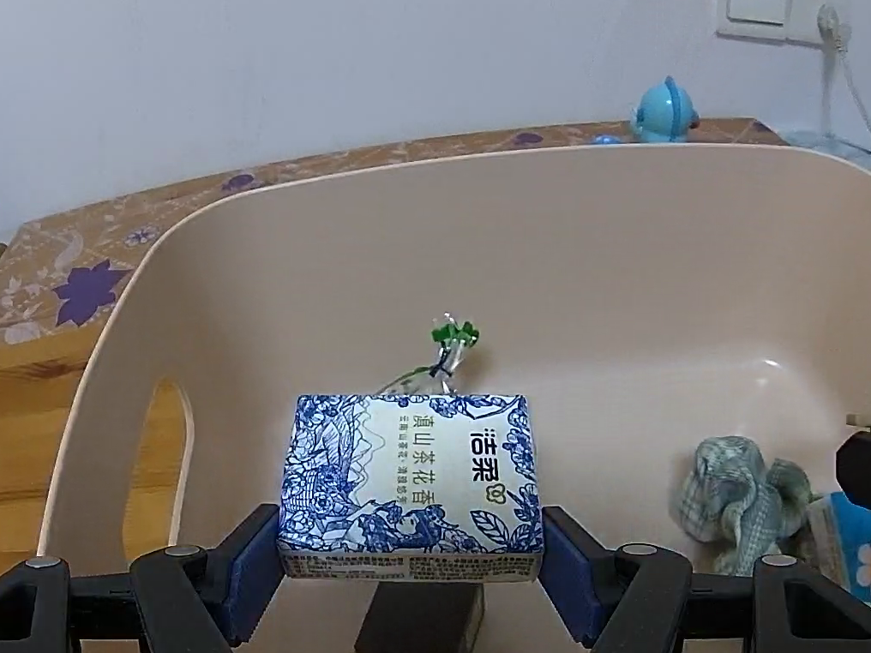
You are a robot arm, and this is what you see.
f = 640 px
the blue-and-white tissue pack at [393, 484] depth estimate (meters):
0.146
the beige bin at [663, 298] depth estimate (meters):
0.281
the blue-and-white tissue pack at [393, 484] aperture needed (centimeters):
5.9
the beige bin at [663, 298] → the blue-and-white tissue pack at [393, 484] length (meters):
0.191
